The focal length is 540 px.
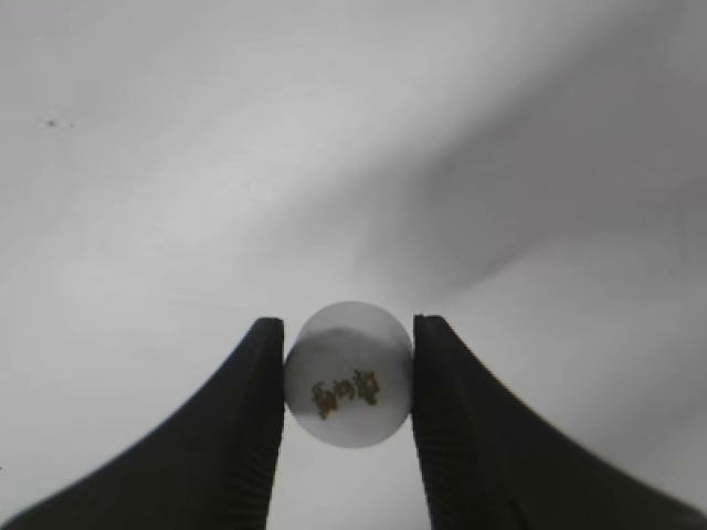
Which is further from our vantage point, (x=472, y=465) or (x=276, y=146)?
(x=276, y=146)

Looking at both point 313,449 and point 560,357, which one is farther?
point 313,449

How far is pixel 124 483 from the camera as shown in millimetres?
64

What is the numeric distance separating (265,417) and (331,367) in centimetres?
2.4

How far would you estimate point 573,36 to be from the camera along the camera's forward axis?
0.136m

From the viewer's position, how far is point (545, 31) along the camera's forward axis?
13.6cm

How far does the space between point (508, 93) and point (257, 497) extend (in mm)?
112

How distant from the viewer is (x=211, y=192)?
0.164 metres

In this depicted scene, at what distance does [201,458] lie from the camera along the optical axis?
0.069m

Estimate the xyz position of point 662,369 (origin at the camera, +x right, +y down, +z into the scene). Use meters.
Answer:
(0.089, 0.036, 0.159)

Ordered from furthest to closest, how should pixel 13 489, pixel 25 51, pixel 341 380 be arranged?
pixel 13 489 > pixel 25 51 > pixel 341 380

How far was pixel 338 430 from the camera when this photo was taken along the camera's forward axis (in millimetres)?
117

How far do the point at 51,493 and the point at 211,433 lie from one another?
0.184 m

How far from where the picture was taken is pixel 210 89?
0.506 feet

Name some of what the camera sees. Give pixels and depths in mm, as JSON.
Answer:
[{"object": "cap", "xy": [350, 374], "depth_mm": 115}]

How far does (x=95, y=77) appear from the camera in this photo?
0.158 meters

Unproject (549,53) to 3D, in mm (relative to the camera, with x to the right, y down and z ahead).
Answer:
(49, -48, 138)
